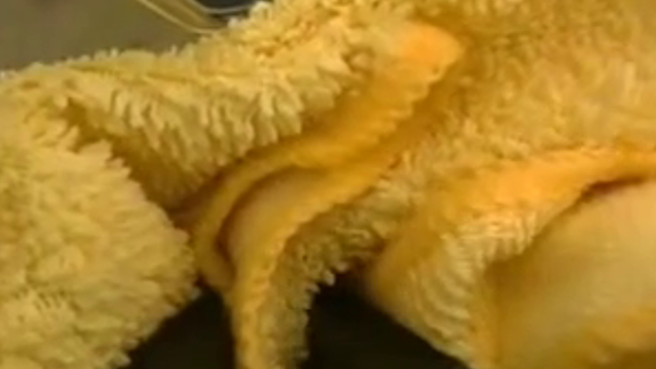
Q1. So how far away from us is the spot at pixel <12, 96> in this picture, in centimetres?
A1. 8.2

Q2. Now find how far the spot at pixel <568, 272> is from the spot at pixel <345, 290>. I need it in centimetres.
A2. 2.7

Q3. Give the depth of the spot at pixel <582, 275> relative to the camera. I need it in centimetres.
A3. 8.9

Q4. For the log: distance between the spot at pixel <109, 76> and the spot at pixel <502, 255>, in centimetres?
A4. 5.2

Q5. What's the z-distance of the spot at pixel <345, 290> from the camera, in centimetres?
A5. 9.7

